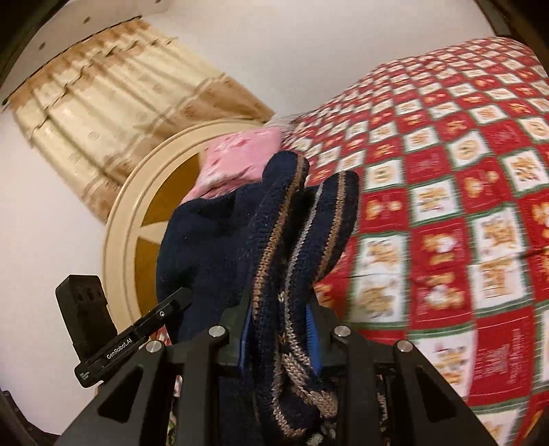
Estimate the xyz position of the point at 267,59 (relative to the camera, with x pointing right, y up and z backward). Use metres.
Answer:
(-0.077, 1.503, -1.321)

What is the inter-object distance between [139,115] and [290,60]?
1.260 metres

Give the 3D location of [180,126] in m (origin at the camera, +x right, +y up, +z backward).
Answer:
(-0.634, 0.726, -1.157)

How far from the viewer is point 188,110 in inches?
47.78

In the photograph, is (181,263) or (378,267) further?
(378,267)

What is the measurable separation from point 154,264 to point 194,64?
5.099 feet

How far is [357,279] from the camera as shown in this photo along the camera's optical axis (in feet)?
0.985

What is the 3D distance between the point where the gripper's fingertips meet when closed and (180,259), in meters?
0.115

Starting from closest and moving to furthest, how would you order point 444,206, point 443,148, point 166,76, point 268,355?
point 268,355 < point 444,206 < point 443,148 < point 166,76

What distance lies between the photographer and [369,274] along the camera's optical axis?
0.290 metres

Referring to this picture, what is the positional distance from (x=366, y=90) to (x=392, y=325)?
3.309ft

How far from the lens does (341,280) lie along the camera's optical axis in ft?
1.058

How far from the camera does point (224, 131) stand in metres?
1.322

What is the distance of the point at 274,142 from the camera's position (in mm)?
1048

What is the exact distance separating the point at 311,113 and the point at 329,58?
2.389ft

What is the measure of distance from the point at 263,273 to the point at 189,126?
1.459 meters

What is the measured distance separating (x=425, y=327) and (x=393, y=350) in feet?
0.611

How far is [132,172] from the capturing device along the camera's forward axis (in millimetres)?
921

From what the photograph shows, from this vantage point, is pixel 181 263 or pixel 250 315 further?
pixel 181 263

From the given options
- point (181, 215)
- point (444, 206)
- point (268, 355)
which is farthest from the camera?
point (444, 206)

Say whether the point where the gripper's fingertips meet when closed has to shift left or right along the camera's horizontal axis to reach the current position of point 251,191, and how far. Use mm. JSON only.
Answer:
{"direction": "left", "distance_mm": 23}

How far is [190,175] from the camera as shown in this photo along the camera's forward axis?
1142mm

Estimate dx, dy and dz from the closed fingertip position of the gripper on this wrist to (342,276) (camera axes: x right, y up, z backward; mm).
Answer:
(105, -28, -196)

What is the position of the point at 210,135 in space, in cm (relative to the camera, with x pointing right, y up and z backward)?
(-44.7, 68.3, -125.7)

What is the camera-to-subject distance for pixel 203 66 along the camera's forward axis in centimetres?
124.5

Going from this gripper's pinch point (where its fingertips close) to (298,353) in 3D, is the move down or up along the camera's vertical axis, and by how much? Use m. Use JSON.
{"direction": "down", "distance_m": 0.019}

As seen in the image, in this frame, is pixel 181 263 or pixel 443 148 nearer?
pixel 181 263
